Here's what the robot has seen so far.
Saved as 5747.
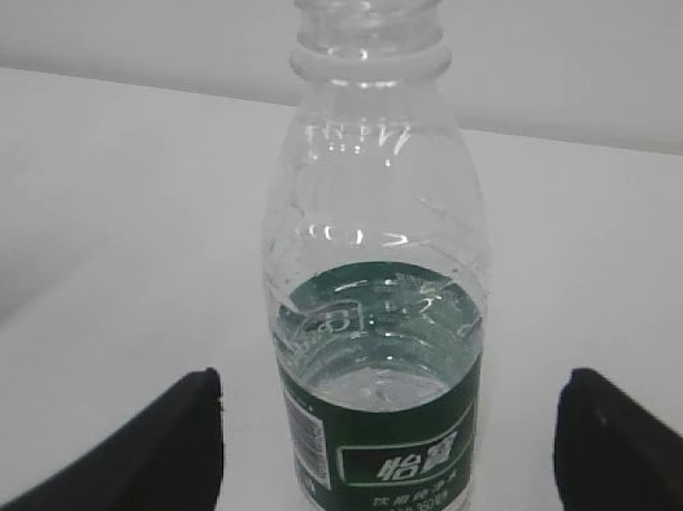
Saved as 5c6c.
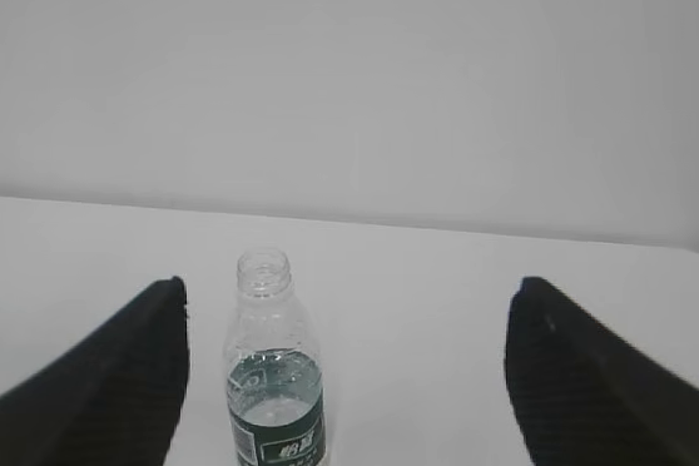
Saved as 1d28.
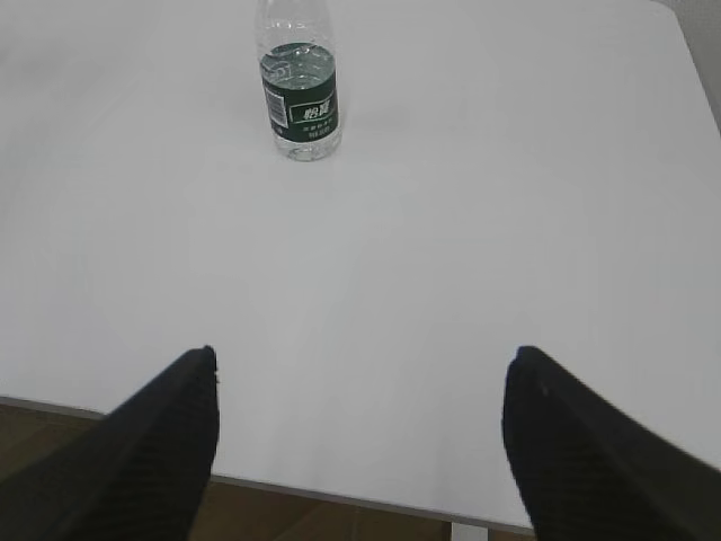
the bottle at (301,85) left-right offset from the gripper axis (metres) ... left: 0.036
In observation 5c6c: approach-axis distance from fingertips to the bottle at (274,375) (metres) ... 0.171
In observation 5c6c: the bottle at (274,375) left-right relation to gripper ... left
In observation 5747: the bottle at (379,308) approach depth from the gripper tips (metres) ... 0.032
